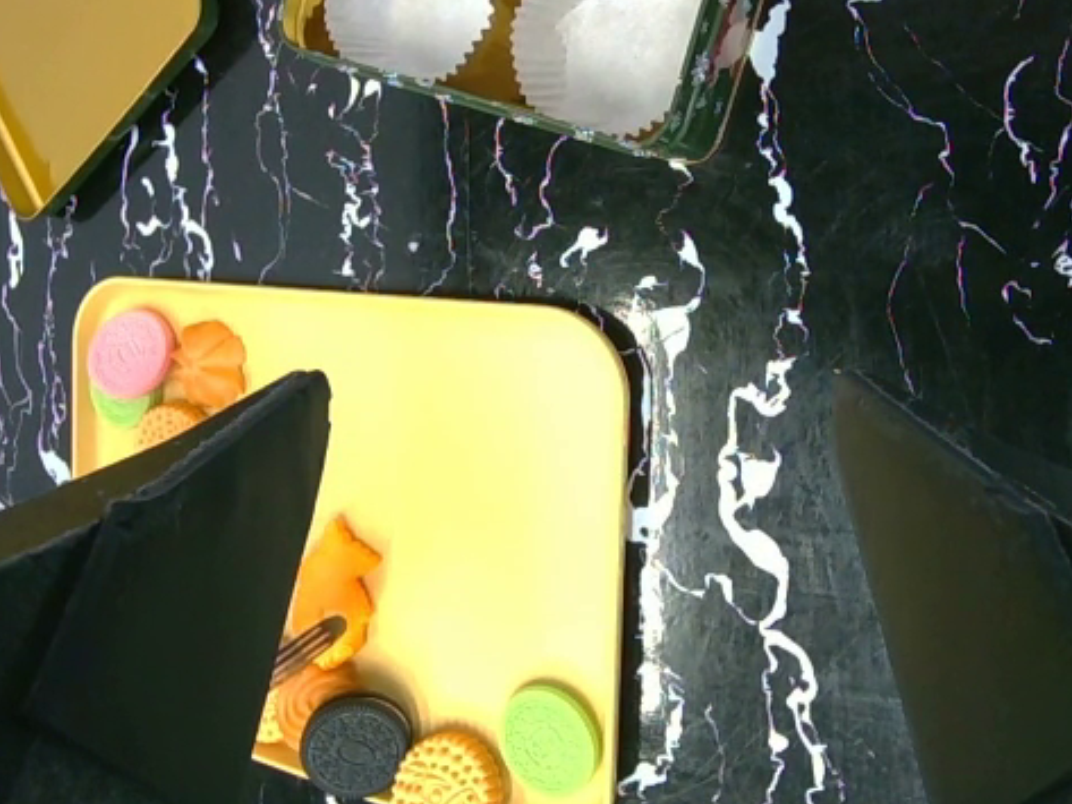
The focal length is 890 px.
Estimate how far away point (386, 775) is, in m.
0.373
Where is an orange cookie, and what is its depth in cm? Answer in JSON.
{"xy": [449, 771], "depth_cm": 36.3}
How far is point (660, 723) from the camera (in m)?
0.342
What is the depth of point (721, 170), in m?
0.328
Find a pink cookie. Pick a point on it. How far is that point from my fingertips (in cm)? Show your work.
Where the fingertips would meet: at (576, 393), depth: about 14.9 cm
Pink cookie: at (132, 347), depth: about 43.5 cm
Forward = object depth - fingertip depth = 43.5 - 14.9 = 28.6 cm
Right of the fingertips: about -22.2 cm
Down from the fingertips: about 1.5 cm
Straight-line distance = sqrt(forward^2 + right^2 + down^2) = sqrt(28.6^2 + (-22.2)^2 + 1.5^2) = 36.2 cm
